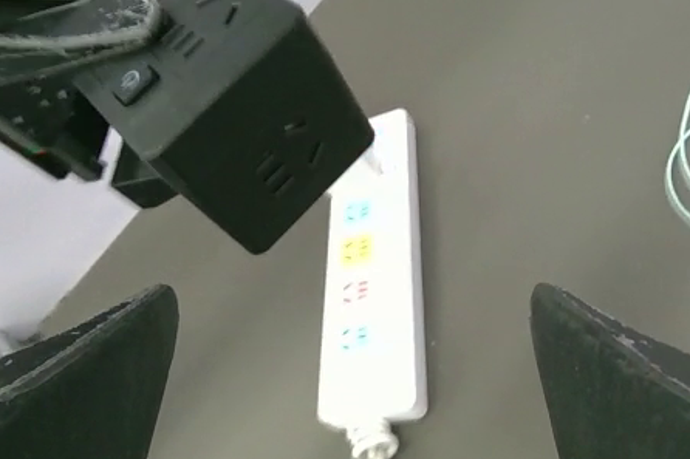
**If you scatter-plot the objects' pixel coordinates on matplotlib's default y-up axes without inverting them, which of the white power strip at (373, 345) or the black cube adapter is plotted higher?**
the white power strip

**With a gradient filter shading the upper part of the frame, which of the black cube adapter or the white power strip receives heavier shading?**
the black cube adapter

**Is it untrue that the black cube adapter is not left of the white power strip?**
yes

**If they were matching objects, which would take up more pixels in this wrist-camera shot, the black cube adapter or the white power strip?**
the black cube adapter

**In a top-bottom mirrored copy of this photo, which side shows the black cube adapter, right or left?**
left

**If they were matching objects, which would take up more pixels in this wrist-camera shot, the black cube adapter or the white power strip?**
the black cube adapter

